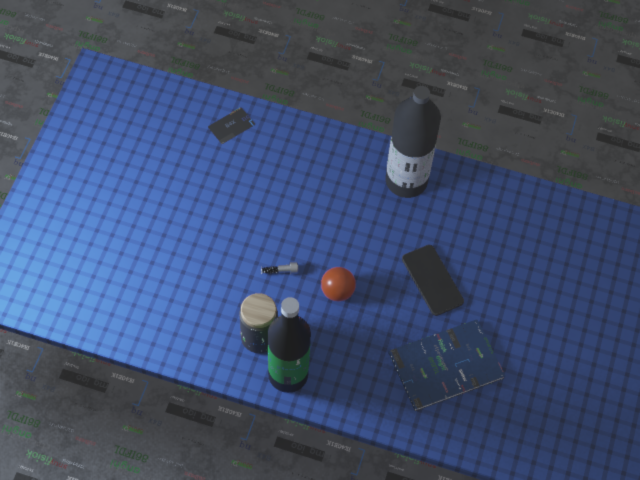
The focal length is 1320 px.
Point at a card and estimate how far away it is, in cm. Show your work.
Pixel: (231, 125)
Opposite edges: (214, 135), (247, 116)
Size in pixels = √((247 - 214)² + (135 - 116)²) = 38 px
Real size ≈ 8.1 cm
Distance = focal length · real size / size in pixels = 1320 · 8.1 / 38 = 281.4 cm
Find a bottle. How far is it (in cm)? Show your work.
Pixel: (412, 144)
Opposite edges: (391, 137), (434, 146)
Size in pixels = √((434 - 391)² + (146 - 137)²) = 44 px
Real size ≈ 8.5 cm
Distance = focal length · real size / size in pixels = 1320 · 8.5 / 44 = 255.0 cm
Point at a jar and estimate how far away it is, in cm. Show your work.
Pixel: (256, 321)
Opposite edges: (240, 323), (271, 323)
Size in pixels = 271 - 240 = 31 px
Real size ≈ 6.0 cm
Distance = focal length · real size / size in pixels = 1320 · 6.0 / 31 = 255.5 cm
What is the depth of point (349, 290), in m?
2.522
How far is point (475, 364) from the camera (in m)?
2.498
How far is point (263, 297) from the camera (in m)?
2.421
